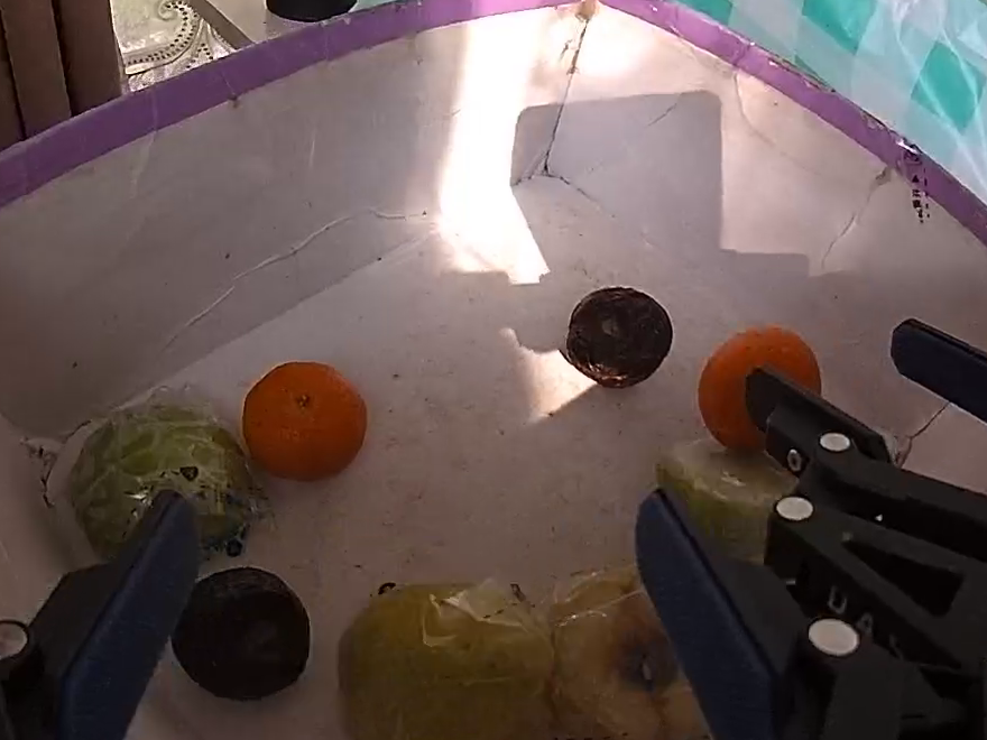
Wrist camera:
Which of these is closer to the viewer: the small orange at (301, 413) or the dark fruit at (245, 630)?
A) the small orange
B) the dark fruit
Answer: B)
Would you mind estimating how wide the small orange at (301, 413) is?
A) 9.8 centimetres
B) 4.1 centimetres
C) 6.3 centimetres
D) 2.7 centimetres
Answer: B)
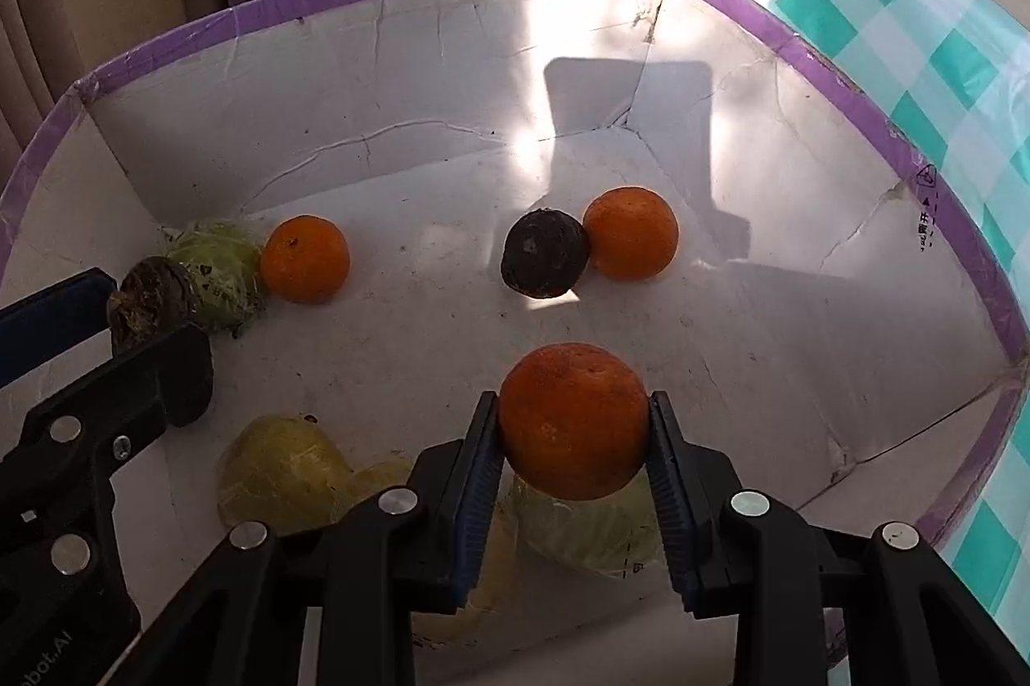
Which of these is closer to the viewer: the orange fruit at (572, 407) or the small orange at (304, 256)?
A) the orange fruit
B) the small orange
Answer: A)
Would you mind estimating how wide the orange fruit at (572, 407) is?
A) 3.3 centimetres
B) 6.8 centimetres
Answer: A)
